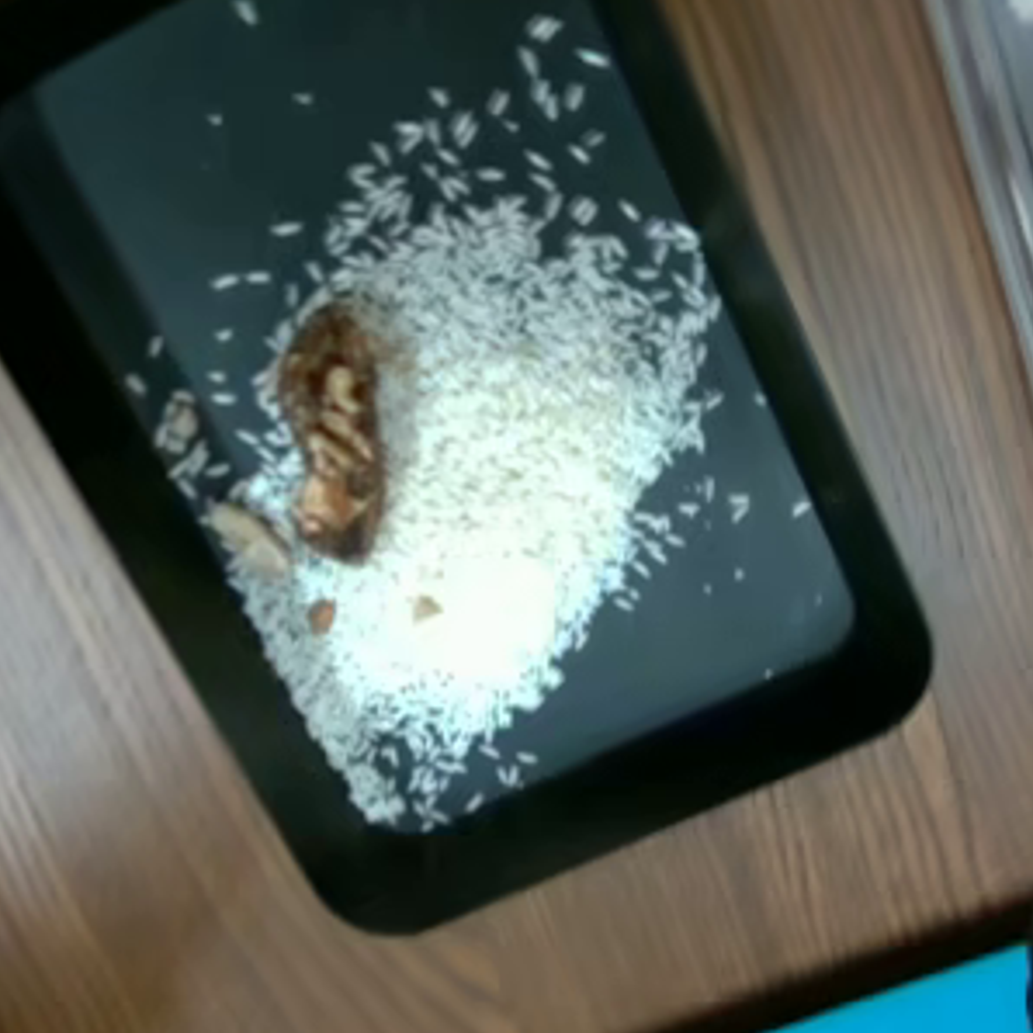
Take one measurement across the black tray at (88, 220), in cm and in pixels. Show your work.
Real size ≈ 20.2 cm
Opposite edges: (87, 505), (745, 219)
Size in the image = sqrt((745 - 87)^2 + (505 - 219)^2) = 717 px
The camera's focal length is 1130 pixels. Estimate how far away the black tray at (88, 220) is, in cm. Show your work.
Depth = focal length * real size / size in the image = 1130 * 20.2 / 717 = 31.8 cm
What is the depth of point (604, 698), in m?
0.347
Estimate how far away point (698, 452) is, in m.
0.327
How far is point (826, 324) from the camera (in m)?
0.319
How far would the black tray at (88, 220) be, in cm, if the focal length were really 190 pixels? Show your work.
Depth = focal length * real size / size in the image = 190 * 20.2 / 717 = 5.4 cm
